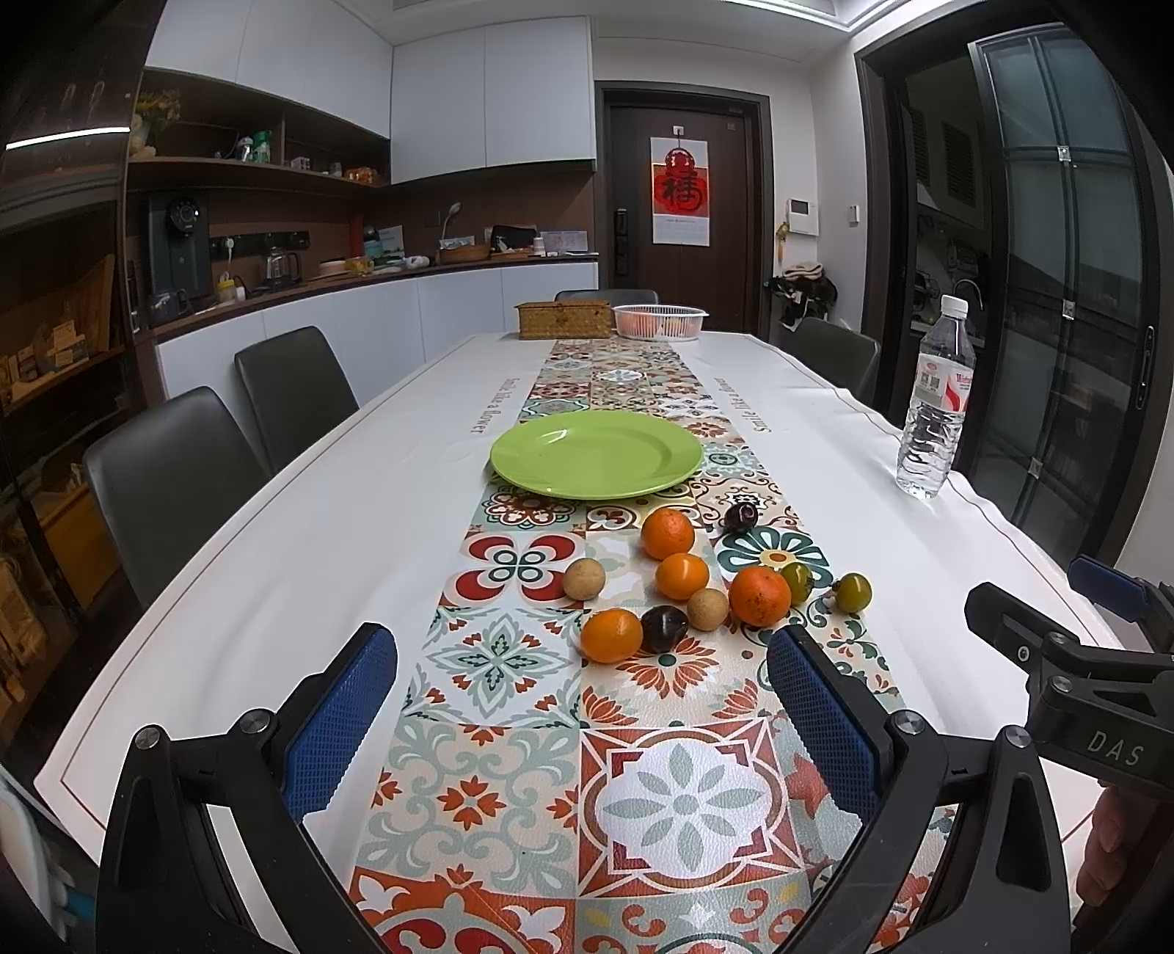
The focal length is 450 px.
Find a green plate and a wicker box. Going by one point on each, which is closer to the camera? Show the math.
Green plate: pixel (580, 455), depth ≈ 48.5 cm
Wicker box: pixel (540, 319), depth ≈ 116.0 cm
Comparison: 48.5 < 116.0
Answer: green plate
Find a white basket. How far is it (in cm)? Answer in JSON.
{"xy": [646, 323], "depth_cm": 112.8}
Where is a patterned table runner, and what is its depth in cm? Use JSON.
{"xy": [564, 803], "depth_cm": 17.2}
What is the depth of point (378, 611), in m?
0.28
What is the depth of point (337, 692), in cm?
7.5
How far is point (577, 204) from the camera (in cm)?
199.3
